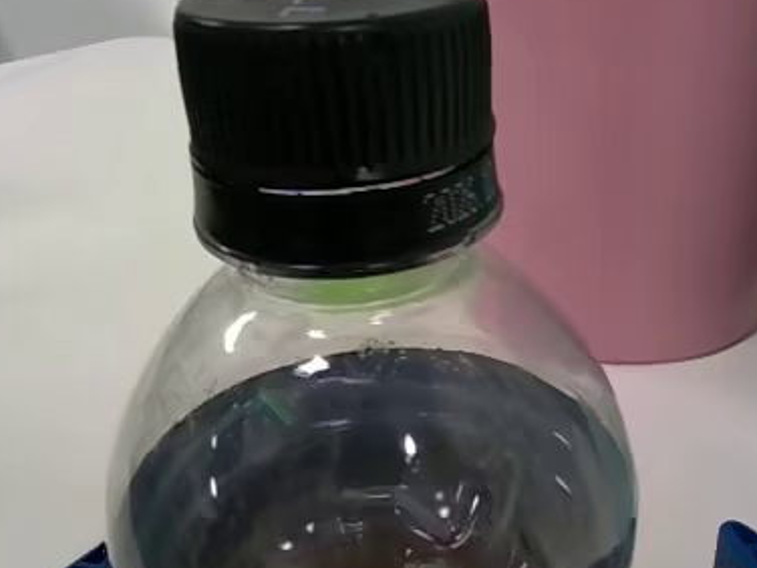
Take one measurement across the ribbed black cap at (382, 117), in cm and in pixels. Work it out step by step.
True size: about 2.9 cm
Endpoints: (191, 134), (490, 109)
Apparent size = sqrt((490 - 191)^2 + (134 - 109)^2) = 300 px
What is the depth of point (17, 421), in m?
0.31
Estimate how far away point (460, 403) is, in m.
0.08
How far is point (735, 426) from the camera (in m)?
0.29
